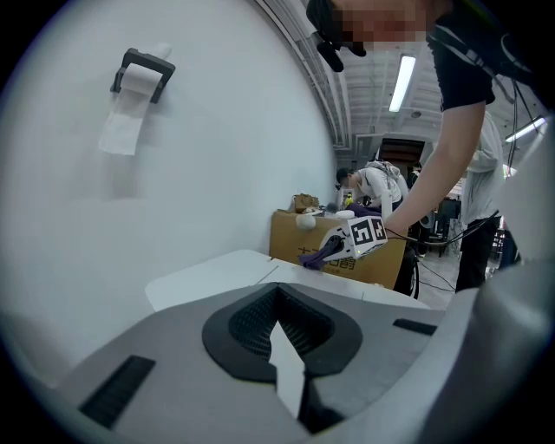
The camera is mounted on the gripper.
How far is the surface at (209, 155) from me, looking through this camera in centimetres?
Its depth is about 48.5cm.
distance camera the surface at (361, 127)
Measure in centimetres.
Somewhere near 299.2cm.
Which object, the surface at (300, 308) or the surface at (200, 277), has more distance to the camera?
The surface at (200, 277) is more distant.
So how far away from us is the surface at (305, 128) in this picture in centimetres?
It's roughly 140.8cm from the lens.
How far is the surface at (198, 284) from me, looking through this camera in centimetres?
26.8cm, roughly.
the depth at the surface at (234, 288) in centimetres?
It's about 28.3cm away.
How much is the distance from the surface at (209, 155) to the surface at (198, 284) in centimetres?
48.9cm
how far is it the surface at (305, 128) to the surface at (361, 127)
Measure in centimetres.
306.2cm or so.
